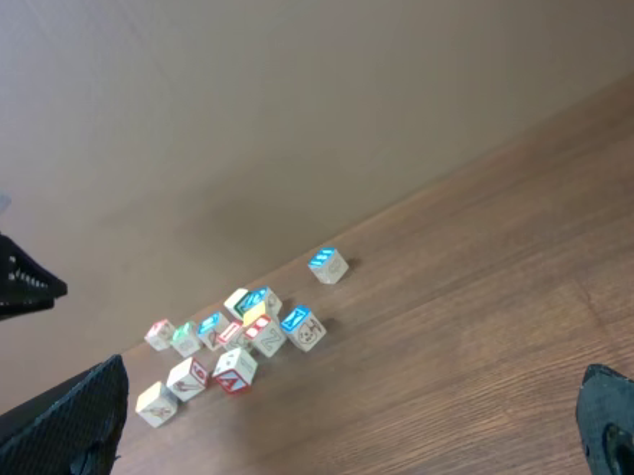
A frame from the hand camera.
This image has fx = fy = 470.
If the arm carries something sideways from the white animal cube at 157,402 to the whitish animal cube at 301,324, which direction does it move across the picture, right or left? Return JSON. Answer: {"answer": "right"}
Name the side of the white animal cube at 157,402 where the whitish animal cube at 301,324 isn't, left or right. Return JSON. Answer: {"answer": "left"}
